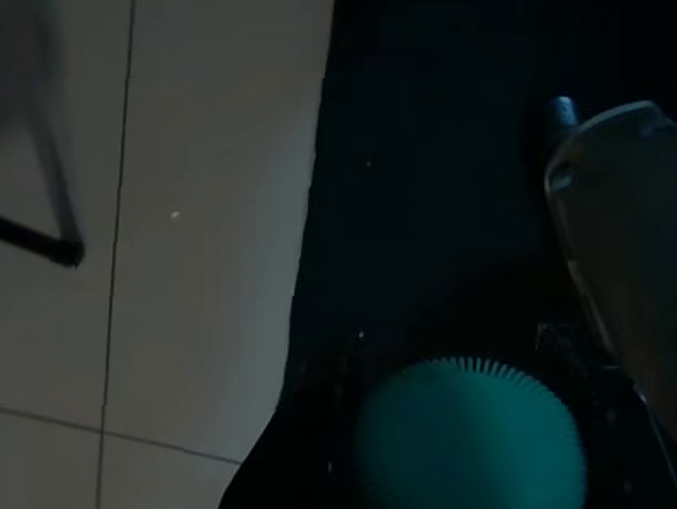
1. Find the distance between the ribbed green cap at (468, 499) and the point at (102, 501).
Estimated: 81.9 centimeters.
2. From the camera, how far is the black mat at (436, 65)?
59.7 centimeters.
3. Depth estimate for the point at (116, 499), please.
Approximately 78.7 centimeters.
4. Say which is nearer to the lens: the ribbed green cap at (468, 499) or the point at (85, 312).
The ribbed green cap at (468, 499), it seems.
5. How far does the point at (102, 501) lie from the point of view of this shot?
79.2 centimeters or so.
